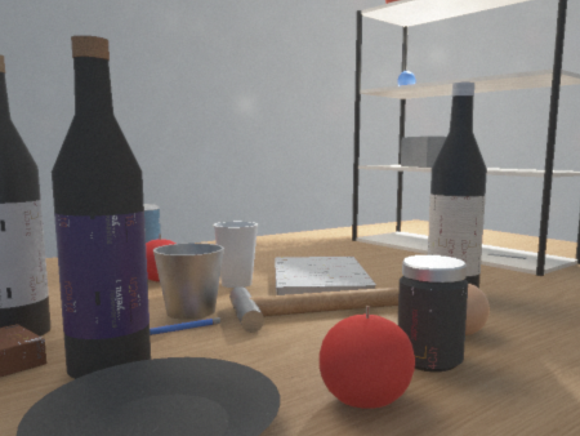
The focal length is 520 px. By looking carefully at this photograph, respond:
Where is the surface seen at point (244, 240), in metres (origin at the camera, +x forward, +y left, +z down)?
(0.789, 0.068, 0.034)

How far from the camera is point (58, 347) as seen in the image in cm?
56.3

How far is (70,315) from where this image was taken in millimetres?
477

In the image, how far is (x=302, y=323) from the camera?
63.3 centimetres

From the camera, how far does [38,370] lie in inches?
19.85

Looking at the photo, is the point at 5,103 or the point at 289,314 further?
the point at 289,314

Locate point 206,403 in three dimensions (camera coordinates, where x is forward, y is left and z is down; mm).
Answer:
(424, 67, 151)

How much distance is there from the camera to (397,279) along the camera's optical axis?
0.852 meters

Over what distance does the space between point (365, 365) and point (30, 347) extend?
325mm

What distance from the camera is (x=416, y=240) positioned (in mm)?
1189

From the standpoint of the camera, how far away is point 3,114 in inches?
22.61

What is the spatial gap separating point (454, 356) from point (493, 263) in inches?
20.33

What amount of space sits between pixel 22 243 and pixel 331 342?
36.4 centimetres

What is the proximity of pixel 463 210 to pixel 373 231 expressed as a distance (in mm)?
688

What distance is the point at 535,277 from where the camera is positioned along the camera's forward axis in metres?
0.856

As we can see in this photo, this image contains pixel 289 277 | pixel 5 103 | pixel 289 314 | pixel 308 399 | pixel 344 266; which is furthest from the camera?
pixel 344 266

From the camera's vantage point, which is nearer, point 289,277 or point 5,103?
point 5,103
